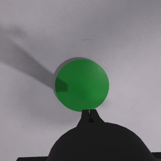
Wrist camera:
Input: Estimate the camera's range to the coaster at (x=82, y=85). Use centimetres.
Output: It's about 20.0 centimetres away.
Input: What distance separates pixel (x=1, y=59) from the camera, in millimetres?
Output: Looks like 192 millimetres.
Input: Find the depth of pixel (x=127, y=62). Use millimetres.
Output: It's about 197 millimetres away.
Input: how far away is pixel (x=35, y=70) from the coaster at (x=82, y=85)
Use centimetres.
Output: My estimate is 8.3 centimetres.
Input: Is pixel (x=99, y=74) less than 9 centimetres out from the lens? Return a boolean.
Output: False
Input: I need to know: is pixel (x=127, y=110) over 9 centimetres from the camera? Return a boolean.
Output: True
